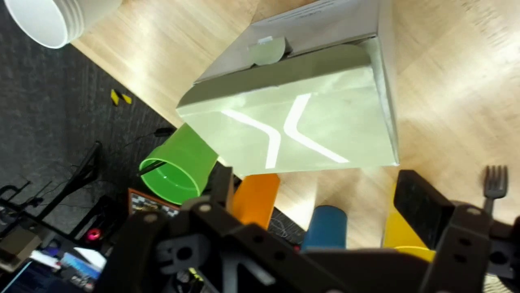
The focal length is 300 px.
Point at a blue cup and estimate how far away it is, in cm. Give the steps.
Position in the image: (326, 228)
Edges: (308, 228), (346, 228)
Apparent span = 346 - 308 = 38 px
Actual span ~ 6.6 cm
Distance = focal length * actual span / apparent span = 300 * 6.6 / 38 = 52.1 cm
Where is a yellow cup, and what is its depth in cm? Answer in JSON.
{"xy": [400, 228], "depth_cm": 38.9}
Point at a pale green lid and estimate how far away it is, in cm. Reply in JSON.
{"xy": [284, 121], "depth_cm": 22.5}
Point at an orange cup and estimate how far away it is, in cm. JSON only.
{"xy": [256, 199], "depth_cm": 48.7}
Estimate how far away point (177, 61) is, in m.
0.449
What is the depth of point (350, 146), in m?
0.237
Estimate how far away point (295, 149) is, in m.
0.256
